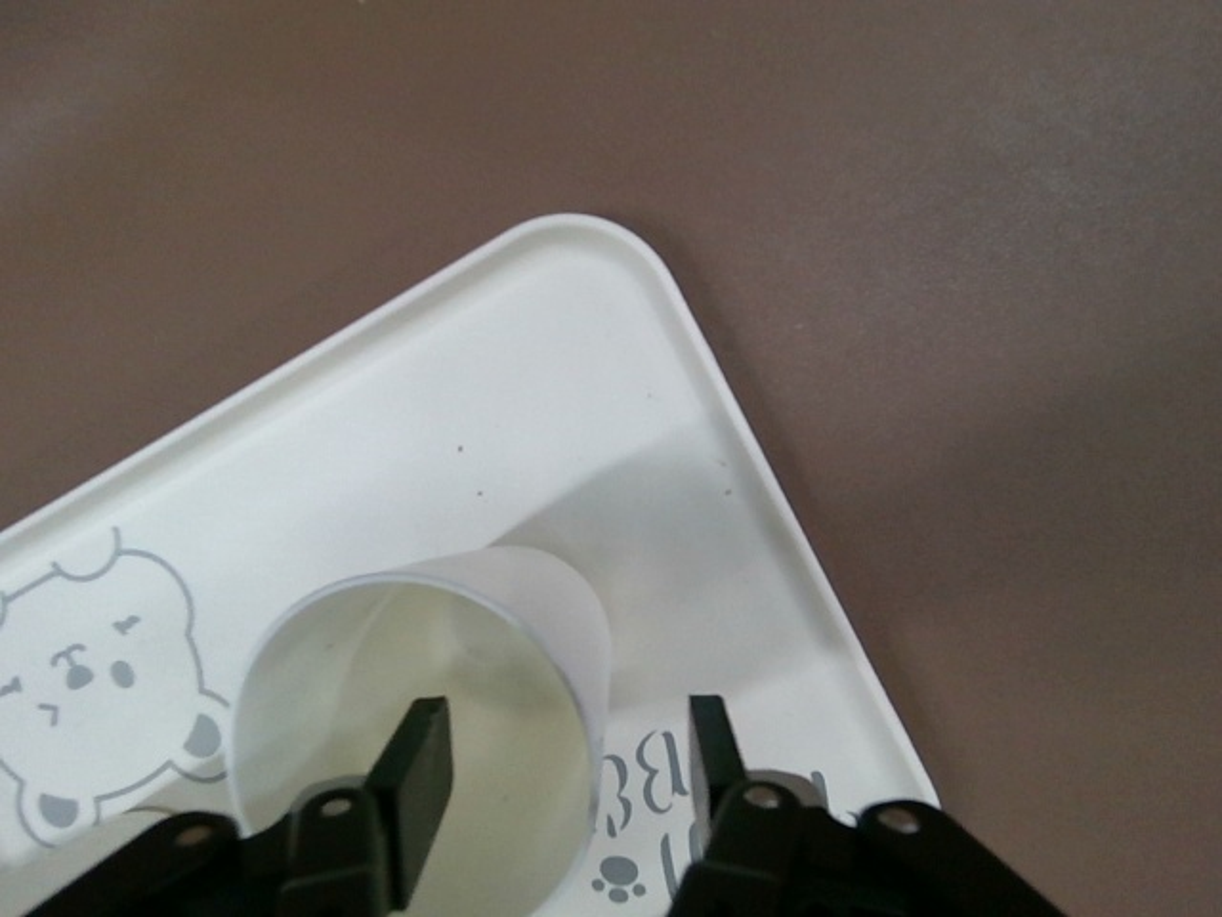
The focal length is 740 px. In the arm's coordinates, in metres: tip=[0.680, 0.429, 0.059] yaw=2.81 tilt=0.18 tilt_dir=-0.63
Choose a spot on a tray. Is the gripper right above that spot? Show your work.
Tray: pixel (476, 421)
Going straight down, the gripper lands at: (593, 680)
Offset right in the picture ≈ -0.041 m
Offset up in the picture ≈ 0.069 m
Picture right, in the arm's axes = (cos(yaw), sin(yaw)) = (cos(2.81), sin(2.81)) = (-0.946, 0.326)
Picture up, in the arm's axes = (-sin(yaw), cos(yaw)) = (-0.326, -0.946)
Move = offset right × picture right + offset up × picture up = -0.041 × (-0.946, 0.326) + 0.069 × (-0.326, -0.946) = (0.016, -0.079) m
New position = tip + move = (0.680, 0.429) + (0.016, -0.079) = (0.696, 0.350) m
Distance to move = √(0.016² + (-0.079)²) = 0.081 m
Lined up (within 0.02 m)? 0.081 ≥ 0.02, so no
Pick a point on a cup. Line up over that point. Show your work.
Cup: pixel (411, 667)
Going straight down, the gripper lands at: (593, 680)
Offset right in the picture ≈ -0.056 m
Offset up in the picture ≈ -0.001 m
Picture right, in the arm's axes = (cos(yaw), sin(yaw)) = (cos(2.81), sin(2.81)) = (-0.946, 0.326)
Picture up, in the arm's axes = (-sin(yaw), cos(yaw)) = (-0.326, -0.946)
Move = offset right × picture right + offset up × picture up = -0.056 × (-0.946, 0.326) + (-0.001) × (-0.326, -0.946) = (0.053, -0.017) m
New position = tip + move = (0.680, 0.429) + (0.053, -0.017) = (0.733, 0.412) m
Distance to move = √(0.053² + (-0.017)²) = 0.056 m
Lined up to begin with (within 0.02 m)? 0.056 ≥ 0.02, so no
